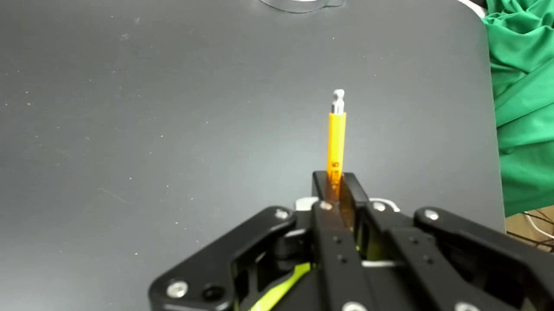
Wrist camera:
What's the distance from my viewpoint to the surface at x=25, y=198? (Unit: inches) About 9.9 inches
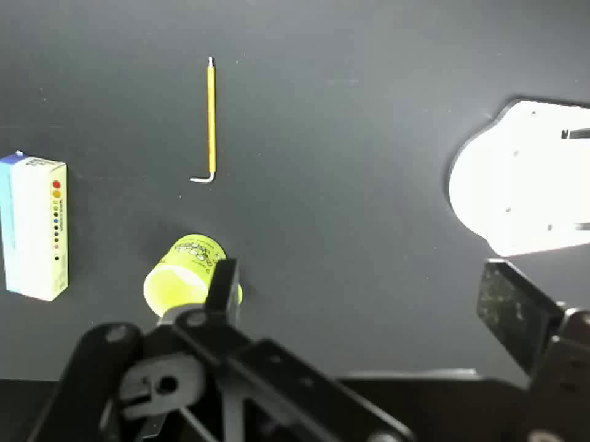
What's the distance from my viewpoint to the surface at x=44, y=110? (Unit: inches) About 23.1 inches
